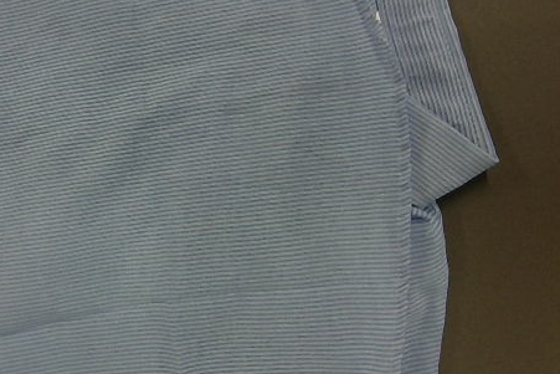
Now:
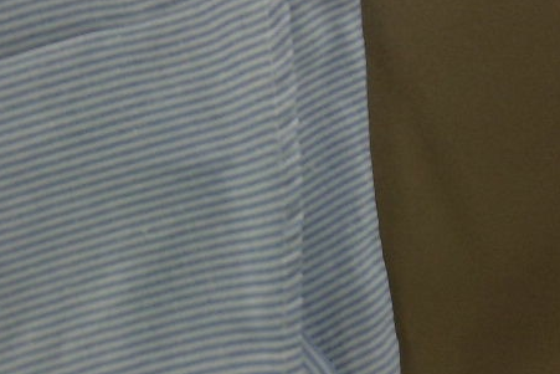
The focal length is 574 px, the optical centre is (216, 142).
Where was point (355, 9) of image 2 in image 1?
[442, 295]
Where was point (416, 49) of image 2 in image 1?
[472, 320]
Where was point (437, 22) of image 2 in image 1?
[487, 309]
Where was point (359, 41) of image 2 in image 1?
[441, 311]
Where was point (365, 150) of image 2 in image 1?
[433, 368]
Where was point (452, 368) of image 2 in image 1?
out of view
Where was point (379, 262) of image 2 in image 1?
out of view
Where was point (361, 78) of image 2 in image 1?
[438, 331]
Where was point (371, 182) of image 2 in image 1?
out of view
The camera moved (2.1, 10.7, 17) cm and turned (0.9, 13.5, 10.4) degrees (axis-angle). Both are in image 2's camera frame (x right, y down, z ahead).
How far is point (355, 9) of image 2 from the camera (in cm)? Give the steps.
Match in image 1: (442, 295)
Lens distortion: small
With the camera's turn undone = (442, 295) rotated by (-0.9, -13.5, -10.4) degrees = (320, 265)
Shift in y = 265 - 9 = 256 px
Pixels from centre = 265 - 142 = 123 px
Depth = (focal length × move down - pixels from centre × move ahead) / shift = (574 × 10.7 - 123 × 17) / 256 = (6141.8 - 2091) / 256 = 4050.8 / 256 = 15.8 cm
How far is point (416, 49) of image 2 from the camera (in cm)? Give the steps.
Match in image 1: (472, 320)
Lens distortion: small
With the camera's turn undone = (472, 320) rotated by (-0.9, -13.5, -10.4) degrees = (350, 282)
Shift in y = 282 - 49 = 233 px
Pixels from centre = 282 - 142 = 140 px
Depth = (focal length × move down - pixels from centre × move ahead) / shift = (574 × 10.7 - 140 × 17) / 233 = (6141.8 - 2380) / 233 = 3761.8 / 233 = 16.1 cm
